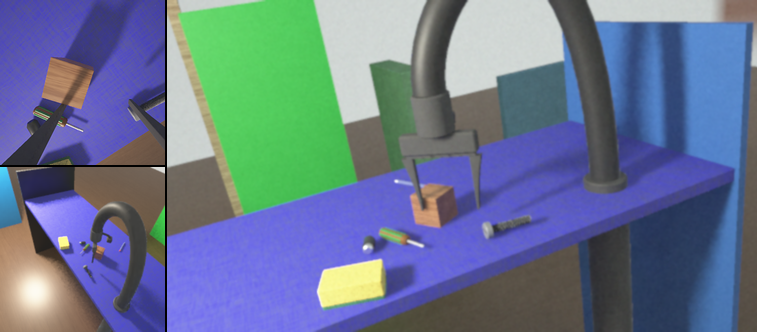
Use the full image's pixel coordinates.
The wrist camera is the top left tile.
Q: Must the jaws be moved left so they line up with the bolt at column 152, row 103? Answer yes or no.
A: no
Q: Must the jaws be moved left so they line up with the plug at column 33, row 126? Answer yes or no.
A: yes
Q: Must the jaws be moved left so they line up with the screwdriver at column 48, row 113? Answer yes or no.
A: yes
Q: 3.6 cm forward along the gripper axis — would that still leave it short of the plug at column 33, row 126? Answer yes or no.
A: no
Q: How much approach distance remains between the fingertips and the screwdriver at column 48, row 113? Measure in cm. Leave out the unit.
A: 2.4
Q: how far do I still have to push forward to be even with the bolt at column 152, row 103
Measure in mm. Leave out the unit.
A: 20
